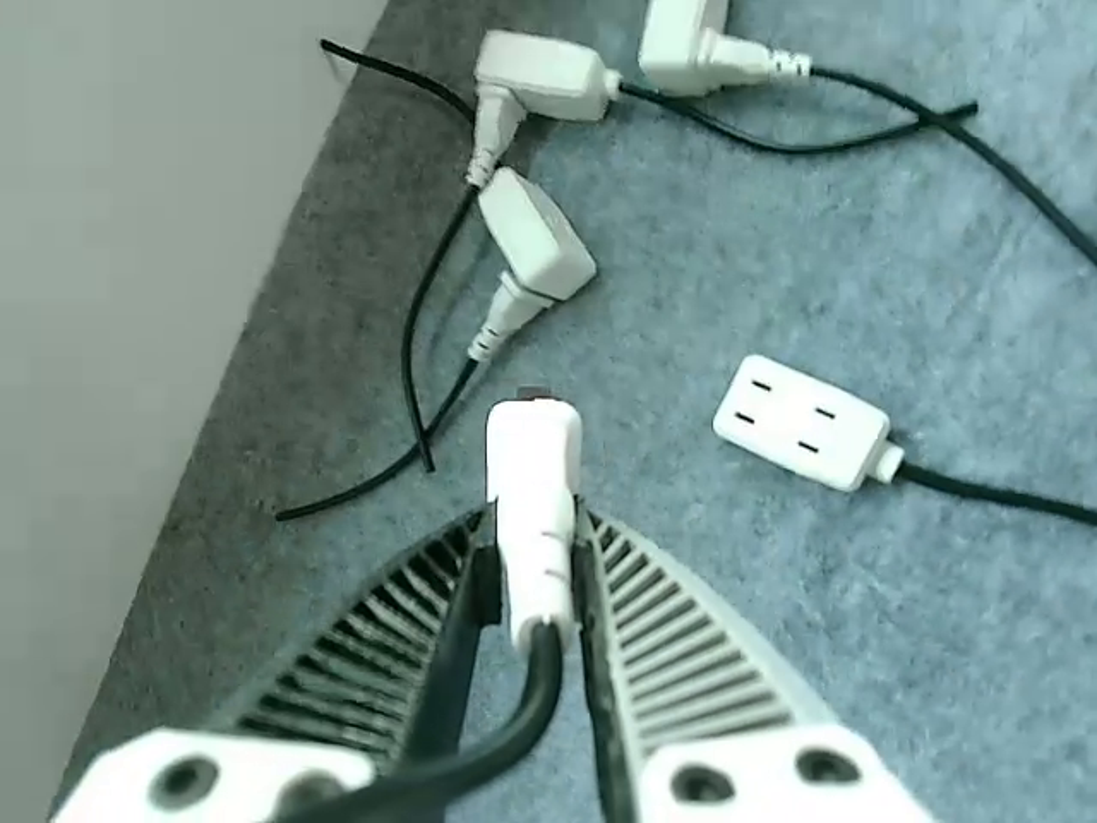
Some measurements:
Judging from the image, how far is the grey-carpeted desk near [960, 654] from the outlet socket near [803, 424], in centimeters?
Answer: 8.4 centimeters
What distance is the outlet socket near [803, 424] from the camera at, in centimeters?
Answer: 24.5 centimeters
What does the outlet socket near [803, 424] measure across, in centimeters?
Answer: 3.0 centimeters
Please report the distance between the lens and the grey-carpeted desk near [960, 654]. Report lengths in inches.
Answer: 9.3 inches
